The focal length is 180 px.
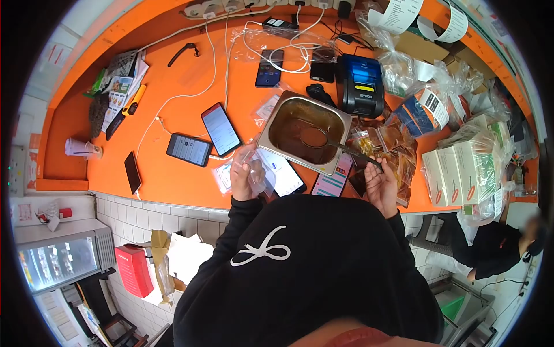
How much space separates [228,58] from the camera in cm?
48.3

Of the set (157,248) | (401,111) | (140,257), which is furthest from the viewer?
(157,248)

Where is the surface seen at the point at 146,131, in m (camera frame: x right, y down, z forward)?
(-0.487, -0.185, 0.488)

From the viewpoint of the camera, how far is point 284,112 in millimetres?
393

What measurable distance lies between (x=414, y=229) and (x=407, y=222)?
0.405ft

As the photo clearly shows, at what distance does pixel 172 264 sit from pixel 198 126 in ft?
2.65

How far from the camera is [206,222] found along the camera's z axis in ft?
4.23

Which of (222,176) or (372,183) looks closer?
(372,183)

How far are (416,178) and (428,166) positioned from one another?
59 millimetres

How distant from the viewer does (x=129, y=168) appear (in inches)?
18.99

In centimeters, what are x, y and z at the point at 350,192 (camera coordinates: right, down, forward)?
(18.7, 2.5, 45.2)

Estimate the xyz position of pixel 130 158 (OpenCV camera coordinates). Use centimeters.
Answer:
(-57.0, -9.2, 48.8)

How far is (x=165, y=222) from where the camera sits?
129.3 centimetres

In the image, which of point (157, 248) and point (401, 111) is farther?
point (157, 248)

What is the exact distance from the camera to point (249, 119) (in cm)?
47.1

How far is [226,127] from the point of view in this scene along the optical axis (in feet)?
1.53

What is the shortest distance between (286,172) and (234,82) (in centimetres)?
33.2

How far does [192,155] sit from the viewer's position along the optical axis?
0.47 m

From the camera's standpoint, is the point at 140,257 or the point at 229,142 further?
the point at 140,257

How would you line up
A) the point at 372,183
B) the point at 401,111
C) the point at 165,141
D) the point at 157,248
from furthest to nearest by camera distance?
the point at 157,248 > the point at 165,141 > the point at 401,111 > the point at 372,183

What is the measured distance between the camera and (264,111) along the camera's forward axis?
0.47 meters

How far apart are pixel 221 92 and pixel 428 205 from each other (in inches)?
29.41

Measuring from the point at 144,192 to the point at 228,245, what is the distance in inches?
15.33
